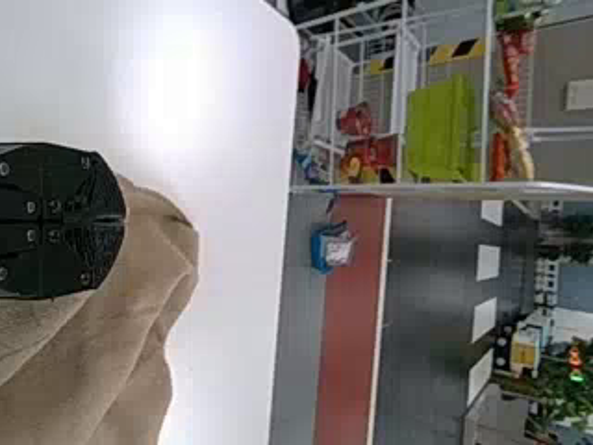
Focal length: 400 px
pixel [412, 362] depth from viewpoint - 381 cm
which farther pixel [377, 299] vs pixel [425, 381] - pixel [425, 381]
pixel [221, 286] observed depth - 52 cm
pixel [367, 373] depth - 293 cm
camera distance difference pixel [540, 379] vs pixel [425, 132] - 647 cm
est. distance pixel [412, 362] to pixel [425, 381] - 50 cm
